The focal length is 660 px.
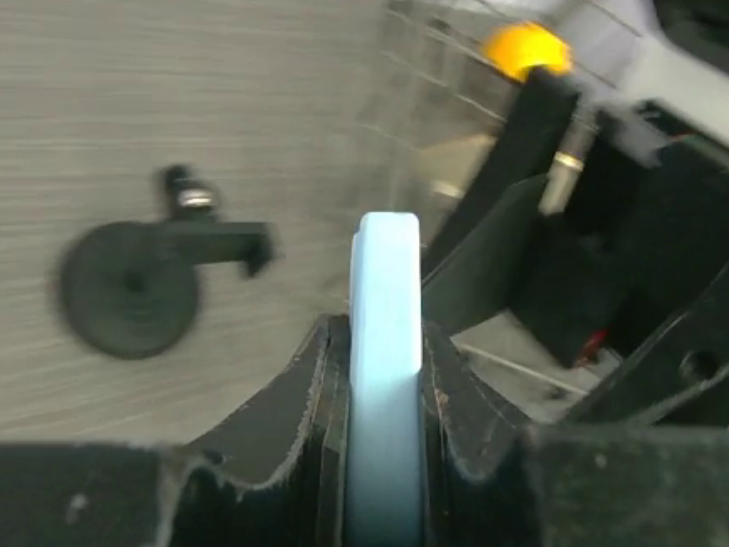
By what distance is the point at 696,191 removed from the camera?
0.184 metres

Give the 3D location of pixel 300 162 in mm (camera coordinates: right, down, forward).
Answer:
(-64, -112, 665)

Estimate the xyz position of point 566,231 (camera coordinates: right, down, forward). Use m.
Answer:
(0.072, -0.015, 0.230)

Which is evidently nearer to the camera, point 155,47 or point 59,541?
point 59,541

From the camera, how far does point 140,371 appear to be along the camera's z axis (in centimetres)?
51.9

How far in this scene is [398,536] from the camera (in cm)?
9.5

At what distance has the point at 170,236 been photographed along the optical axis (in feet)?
1.187

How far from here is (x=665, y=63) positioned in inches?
7.75

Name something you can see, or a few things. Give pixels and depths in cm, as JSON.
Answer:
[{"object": "phone", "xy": [388, 271], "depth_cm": 11.8}]

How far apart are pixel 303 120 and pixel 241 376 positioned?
10.99 inches

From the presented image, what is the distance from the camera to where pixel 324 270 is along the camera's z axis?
636 mm

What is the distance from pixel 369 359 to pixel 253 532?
0.060 m

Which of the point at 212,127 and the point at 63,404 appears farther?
the point at 212,127

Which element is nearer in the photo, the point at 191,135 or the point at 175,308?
the point at 175,308

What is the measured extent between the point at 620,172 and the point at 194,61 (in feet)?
1.737

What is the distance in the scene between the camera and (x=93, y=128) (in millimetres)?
567

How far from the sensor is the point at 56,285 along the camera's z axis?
50.9cm

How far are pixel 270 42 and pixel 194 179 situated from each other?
352 millimetres
